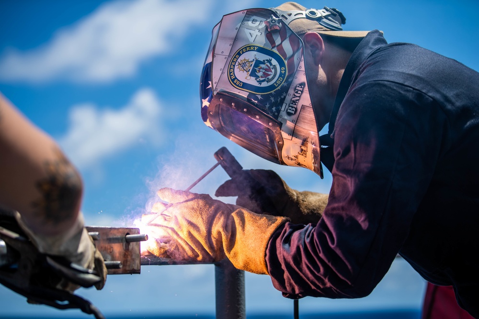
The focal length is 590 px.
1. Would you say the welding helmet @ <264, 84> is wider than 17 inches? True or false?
false
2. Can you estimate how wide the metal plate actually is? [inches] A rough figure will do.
3 inches
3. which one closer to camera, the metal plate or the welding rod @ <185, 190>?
the metal plate
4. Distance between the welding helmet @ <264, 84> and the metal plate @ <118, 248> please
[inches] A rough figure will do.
16 inches
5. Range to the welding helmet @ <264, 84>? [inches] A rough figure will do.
44 inches
